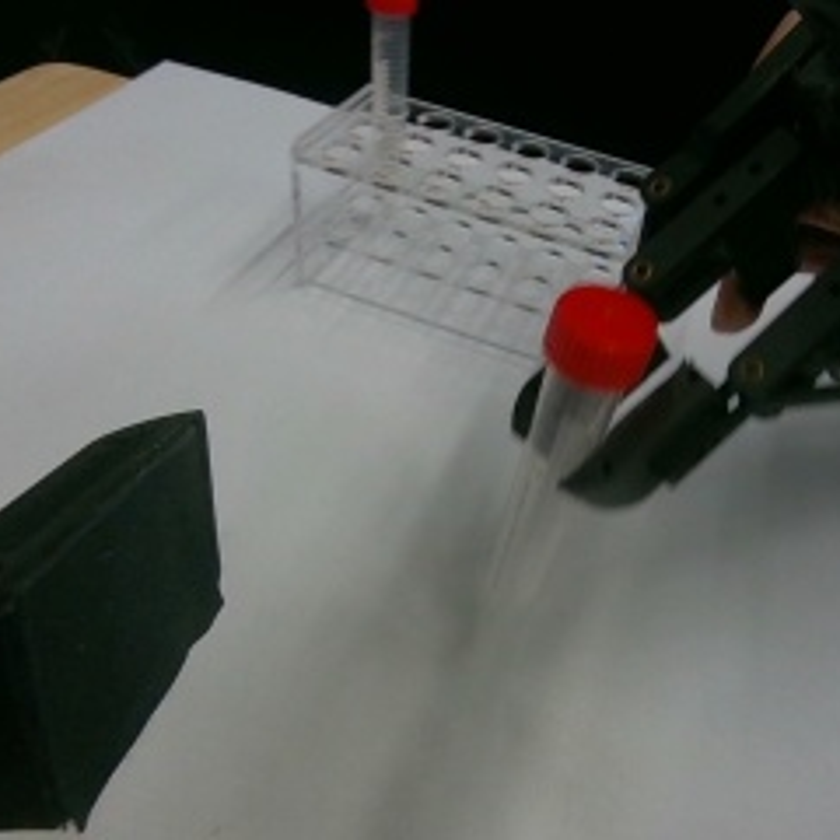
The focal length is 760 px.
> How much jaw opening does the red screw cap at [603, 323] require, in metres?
Around 0.023 m, I'd say.
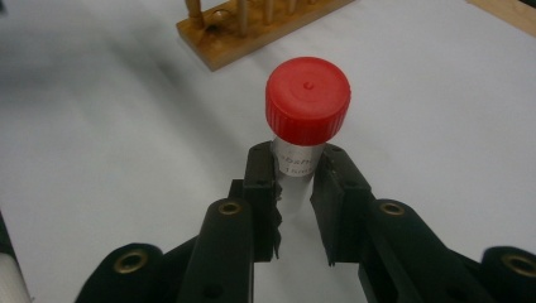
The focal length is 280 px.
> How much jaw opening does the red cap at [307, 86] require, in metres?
Around 0.020 m, I'd say.
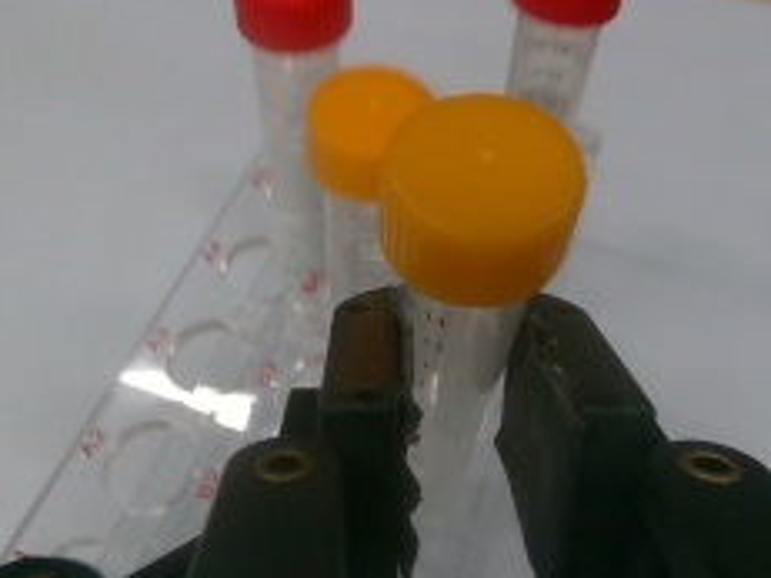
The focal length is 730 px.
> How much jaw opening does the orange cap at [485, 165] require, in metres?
Around 0.016 m, I'd say.
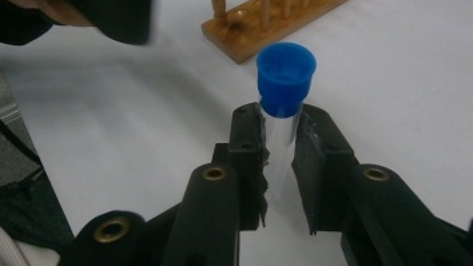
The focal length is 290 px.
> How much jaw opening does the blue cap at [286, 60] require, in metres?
Around 0.012 m, I'd say.
